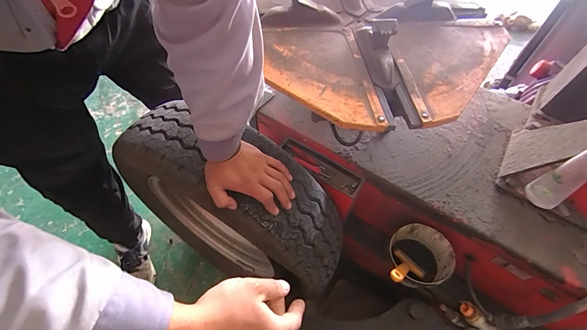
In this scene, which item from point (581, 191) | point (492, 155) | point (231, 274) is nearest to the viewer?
point (581, 191)

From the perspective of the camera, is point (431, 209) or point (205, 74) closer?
point (205, 74)

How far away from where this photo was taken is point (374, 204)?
0.69 m

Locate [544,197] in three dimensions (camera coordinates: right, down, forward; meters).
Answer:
(0.504, 0.066, 0.586)

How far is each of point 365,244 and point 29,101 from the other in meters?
0.75

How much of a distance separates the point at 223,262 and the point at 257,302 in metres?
0.68

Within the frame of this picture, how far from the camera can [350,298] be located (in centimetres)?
90.9

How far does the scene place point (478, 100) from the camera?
773 mm

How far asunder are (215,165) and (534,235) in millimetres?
617

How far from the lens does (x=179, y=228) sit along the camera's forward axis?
0.95m

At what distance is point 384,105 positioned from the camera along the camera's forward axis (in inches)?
19.51

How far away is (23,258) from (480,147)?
31.68 inches

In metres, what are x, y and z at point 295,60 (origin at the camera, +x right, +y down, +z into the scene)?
(0.004, -0.197, 0.553)

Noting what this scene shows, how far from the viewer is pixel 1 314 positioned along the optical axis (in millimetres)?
204

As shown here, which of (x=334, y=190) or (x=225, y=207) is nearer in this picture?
(x=225, y=207)

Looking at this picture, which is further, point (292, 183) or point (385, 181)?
point (385, 181)

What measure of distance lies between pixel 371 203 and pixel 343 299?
0.40 m

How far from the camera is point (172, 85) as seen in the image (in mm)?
738

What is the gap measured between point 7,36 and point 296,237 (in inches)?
18.75

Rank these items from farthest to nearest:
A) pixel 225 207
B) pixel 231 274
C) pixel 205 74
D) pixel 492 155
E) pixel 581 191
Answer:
pixel 231 274 > pixel 492 155 > pixel 581 191 > pixel 225 207 > pixel 205 74

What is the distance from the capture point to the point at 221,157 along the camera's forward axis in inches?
19.36

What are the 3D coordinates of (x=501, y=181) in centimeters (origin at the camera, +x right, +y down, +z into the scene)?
(43.9, 3.5, 61.7)

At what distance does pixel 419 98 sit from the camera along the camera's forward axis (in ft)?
1.64
